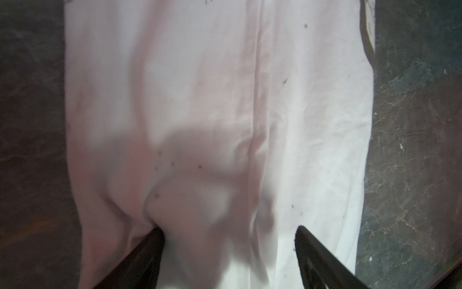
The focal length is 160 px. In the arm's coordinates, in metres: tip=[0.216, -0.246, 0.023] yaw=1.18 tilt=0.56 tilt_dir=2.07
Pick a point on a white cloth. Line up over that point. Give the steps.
White cloth: at (219, 95)
Going straight down, the gripper lands at: (217, 221)
Gap right in the picture ≈ -0.004 m
Gap up in the picture ≈ 0.076 m
Picture right, in the arm's axes = (cos(yaw), sin(yaw)) = (cos(1.18), sin(1.18)) = (0.381, 0.925)
Picture up, in the arm's axes = (-sin(yaw), cos(yaw)) = (-0.925, 0.381)
Move = gap right × picture right + gap up × picture up = -0.004 × (0.381, 0.925) + 0.076 × (-0.925, 0.381) = (-0.072, 0.025) m
New position = tip + move = (0.216, -0.246) + (-0.072, 0.025) = (0.144, -0.221) m
Distance to move = √((-0.072)² + 0.025²) = 0.076 m
Lined up before the move (within 0.02 m)? 0.076 ≥ 0.02, so no
